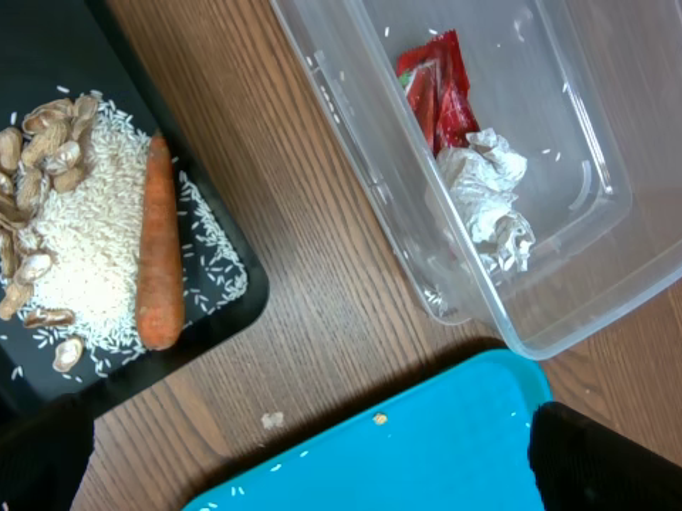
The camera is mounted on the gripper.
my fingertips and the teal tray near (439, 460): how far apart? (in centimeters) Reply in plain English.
Measured from the fingertips, the teal tray near (439, 460) is 30.3 cm away.
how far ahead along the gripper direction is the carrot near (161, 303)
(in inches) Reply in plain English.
The approach depth from the fingertips to the carrot near (161, 303) is about 6.1 in.
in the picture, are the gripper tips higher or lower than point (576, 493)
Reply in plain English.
The gripper tips are higher in the picture.
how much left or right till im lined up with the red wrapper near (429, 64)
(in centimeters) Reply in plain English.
For the fingers to line up with the red wrapper near (429, 64), the hand should shift 7.3 cm right.
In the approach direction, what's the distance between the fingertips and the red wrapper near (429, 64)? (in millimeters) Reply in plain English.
In the pointing direction, the distance still to close between the jaws and the red wrapper near (429, 64) is 244 mm.
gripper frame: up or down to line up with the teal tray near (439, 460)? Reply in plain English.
In the end effector's frame, the vertical direction toward the teal tray near (439, 460) is down.
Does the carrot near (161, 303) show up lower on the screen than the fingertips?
No.
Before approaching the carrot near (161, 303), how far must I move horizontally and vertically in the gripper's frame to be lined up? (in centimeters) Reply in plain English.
To center the carrot near (161, 303) on the tool axis, the gripper moves 8.7 cm left and 6.7 cm down.
